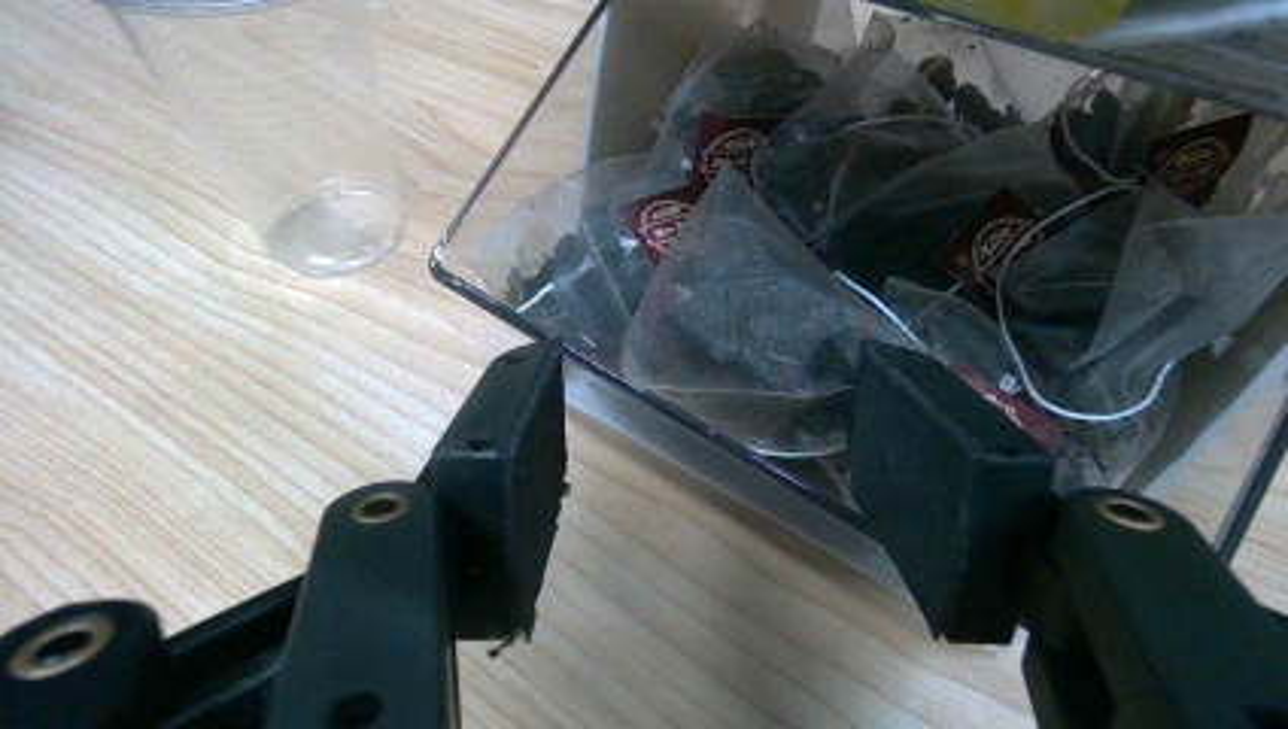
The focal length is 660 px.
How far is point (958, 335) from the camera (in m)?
0.115
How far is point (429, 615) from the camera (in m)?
0.056
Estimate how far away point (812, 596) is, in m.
0.165
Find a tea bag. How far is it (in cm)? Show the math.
Pixel: (748, 326)
Opposite edges: (714, 424), (807, 250)
Apparent size = sqrt((807 - 714)^2 + (424 - 250)^2) = 197 px
Actual size ≈ 3.5 cm
Distance from the camera = focal length * actual size / apparent size = 660 * 3.5 / 197 = 11.7 cm
